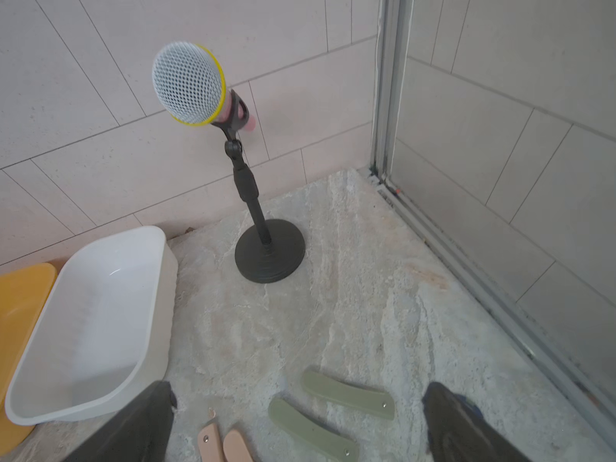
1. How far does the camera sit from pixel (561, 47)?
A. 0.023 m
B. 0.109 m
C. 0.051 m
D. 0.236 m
D
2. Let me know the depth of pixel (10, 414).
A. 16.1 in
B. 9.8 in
B
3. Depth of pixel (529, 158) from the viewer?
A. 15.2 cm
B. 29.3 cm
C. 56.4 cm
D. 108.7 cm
B
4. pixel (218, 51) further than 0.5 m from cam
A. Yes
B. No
B
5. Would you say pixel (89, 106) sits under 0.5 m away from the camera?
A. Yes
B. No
A
